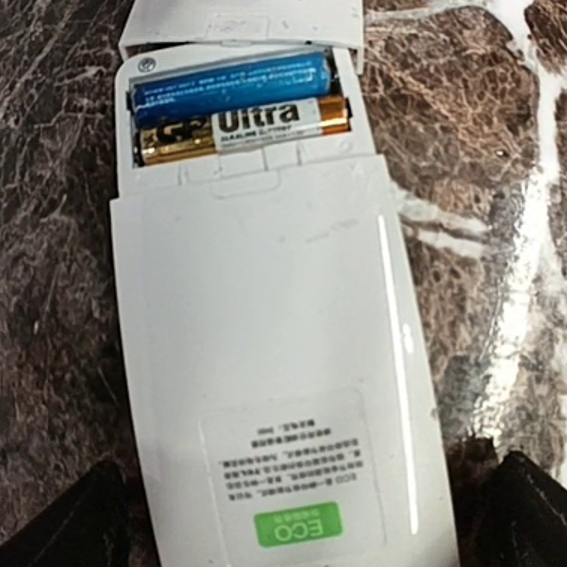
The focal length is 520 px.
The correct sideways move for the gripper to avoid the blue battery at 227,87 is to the right.
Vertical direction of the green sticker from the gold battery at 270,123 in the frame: down
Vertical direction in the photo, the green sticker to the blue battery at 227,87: up.
